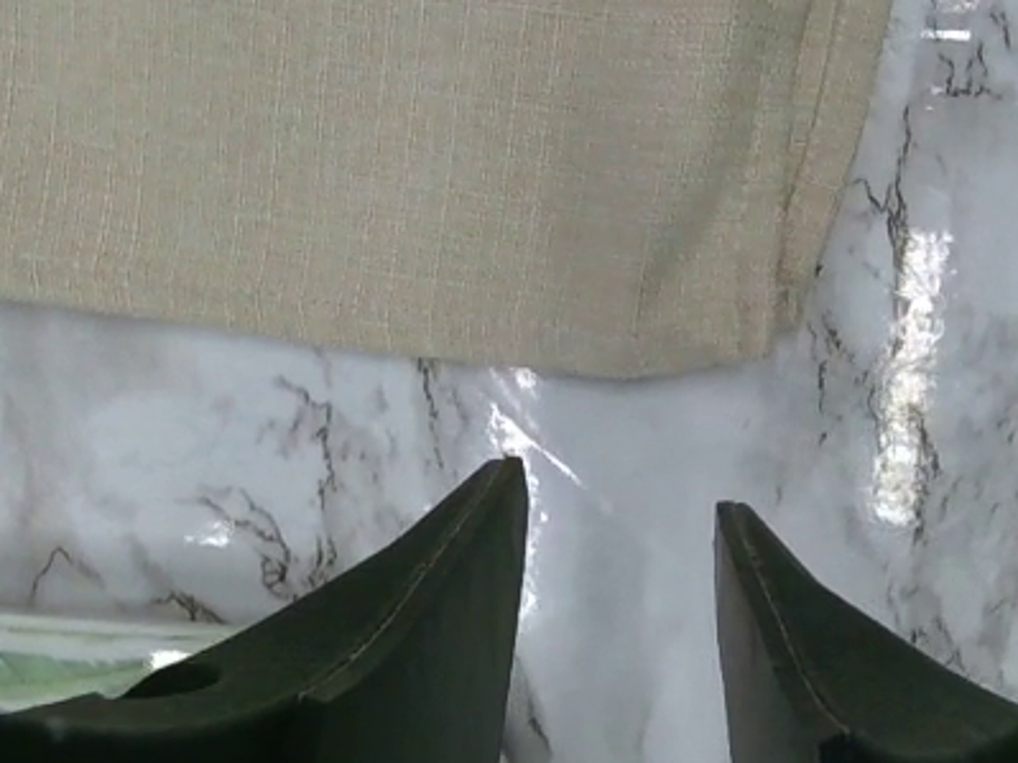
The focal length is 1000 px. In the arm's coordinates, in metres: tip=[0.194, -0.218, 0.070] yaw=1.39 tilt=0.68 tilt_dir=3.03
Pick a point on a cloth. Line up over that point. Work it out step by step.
Cloth: pixel (447, 67)
Spot straight below the gripper: (634, 436)
Gap right in the image ≈ -0.035 m
Gap up in the image ≈ 0.072 m
Image right, in the arm's axes = (cos(yaw), sin(yaw)) = (cos(1.39), sin(1.39)) = (0.180, 0.984)
Image up, in the arm's axes = (-sin(yaw), cos(yaw)) = (-0.984, 0.180)
Move = gap right × image right + gap up × image up = -0.035 × (0.180, 0.984) + 0.072 × (-0.984, 0.180) = (-0.077, -0.021) m
New position = tip + move = (0.194, -0.218) + (-0.077, -0.021) = (0.117, -0.239) m
Distance to move = √((-0.077)² + (-0.021)²) = 0.080 m
Lined up before the move (within 0.02 m)? 0.080 ≥ 0.02, so no
